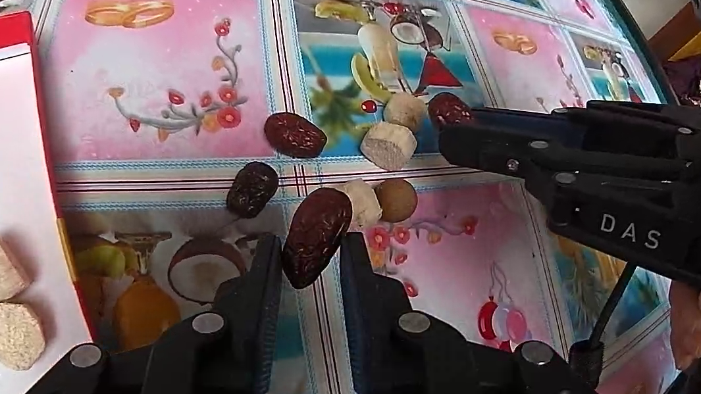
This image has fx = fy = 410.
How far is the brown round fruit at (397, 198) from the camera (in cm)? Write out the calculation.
Real size ≈ 2.0 cm
Edge pixels: (393, 178), (402, 221)
Size in the image = sqrt((402 - 393)^2 + (221 - 178)^2) = 44 px
Depth = focal length * real size / size in the image = 410 * 2.0 / 44 = 18.6 cm
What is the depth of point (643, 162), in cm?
10.0
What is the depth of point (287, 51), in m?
0.230
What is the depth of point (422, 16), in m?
0.277
